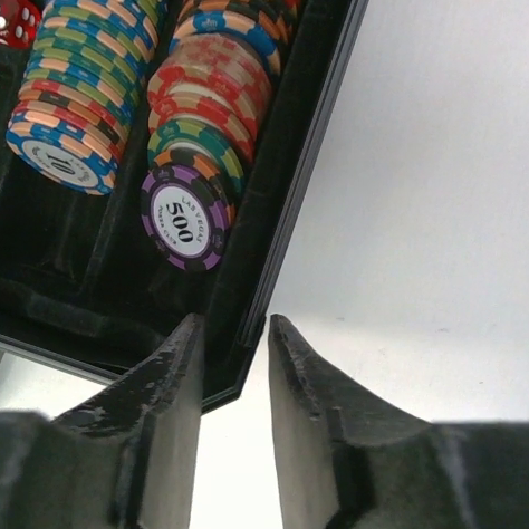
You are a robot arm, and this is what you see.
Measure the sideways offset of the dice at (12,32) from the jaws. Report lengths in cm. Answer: 8.3 cm to the left
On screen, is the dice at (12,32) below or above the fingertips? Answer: above
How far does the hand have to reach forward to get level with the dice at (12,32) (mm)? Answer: 98 mm
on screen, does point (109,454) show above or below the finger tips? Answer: below
